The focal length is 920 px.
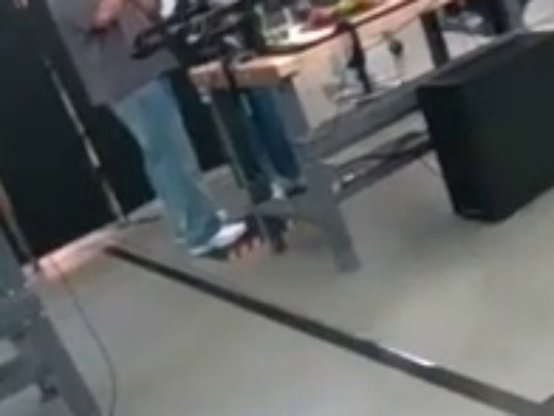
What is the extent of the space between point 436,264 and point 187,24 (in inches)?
52.00

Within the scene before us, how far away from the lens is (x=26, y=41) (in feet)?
14.989

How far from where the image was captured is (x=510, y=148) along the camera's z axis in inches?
138.66

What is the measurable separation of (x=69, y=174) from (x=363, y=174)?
4.745ft

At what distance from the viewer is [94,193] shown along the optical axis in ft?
15.630

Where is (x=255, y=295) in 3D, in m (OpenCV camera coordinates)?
(-0.075, 0.364, 3.807)

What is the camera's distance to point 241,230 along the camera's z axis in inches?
173.04

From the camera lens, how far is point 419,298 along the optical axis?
3.159 meters

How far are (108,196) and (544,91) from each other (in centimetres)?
224.4

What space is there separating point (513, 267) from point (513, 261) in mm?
54

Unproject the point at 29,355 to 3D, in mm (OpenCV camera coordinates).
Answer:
(-794, 489, 3124)

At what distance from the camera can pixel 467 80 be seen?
341.3 cm

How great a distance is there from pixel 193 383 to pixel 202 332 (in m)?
0.418

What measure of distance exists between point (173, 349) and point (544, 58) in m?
1.826

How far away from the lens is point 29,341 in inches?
122.14

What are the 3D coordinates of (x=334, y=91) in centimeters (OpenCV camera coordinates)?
(26.7, -49.6, 408.2)

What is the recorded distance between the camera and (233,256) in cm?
440.2

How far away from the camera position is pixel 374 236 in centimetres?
391.2
